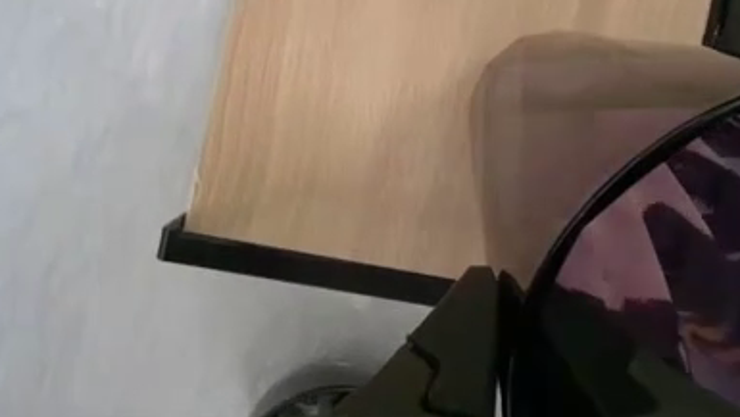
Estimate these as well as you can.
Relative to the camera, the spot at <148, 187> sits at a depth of 385 mm.
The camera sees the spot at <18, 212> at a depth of 377 mm.
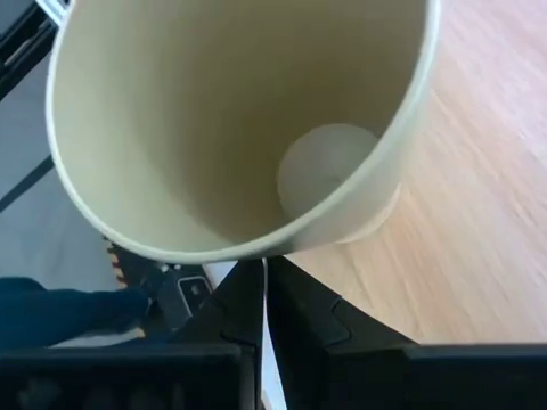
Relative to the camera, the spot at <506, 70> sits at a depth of 169 mm.
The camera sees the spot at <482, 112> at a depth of 170 mm.
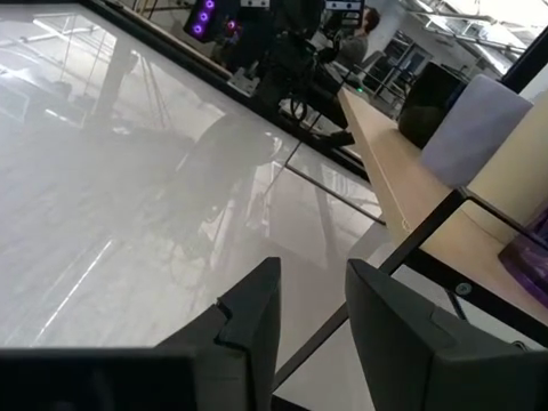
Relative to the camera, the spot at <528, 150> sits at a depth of 291 mm.
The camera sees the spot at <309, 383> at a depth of 296 mm.
